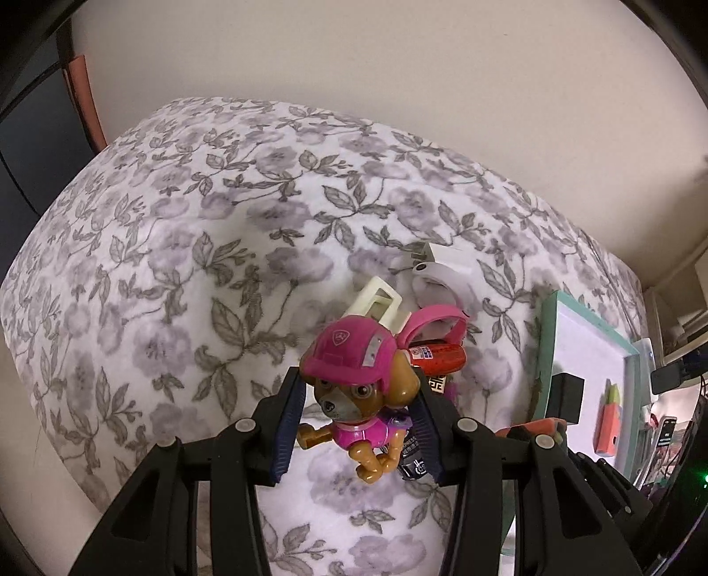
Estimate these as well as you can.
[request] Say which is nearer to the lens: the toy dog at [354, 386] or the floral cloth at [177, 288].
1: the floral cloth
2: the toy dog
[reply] 2
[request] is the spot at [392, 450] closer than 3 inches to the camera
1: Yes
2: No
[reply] 2
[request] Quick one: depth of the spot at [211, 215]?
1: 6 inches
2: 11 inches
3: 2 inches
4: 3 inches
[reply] 2
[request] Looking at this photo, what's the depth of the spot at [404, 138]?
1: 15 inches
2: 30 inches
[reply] 1
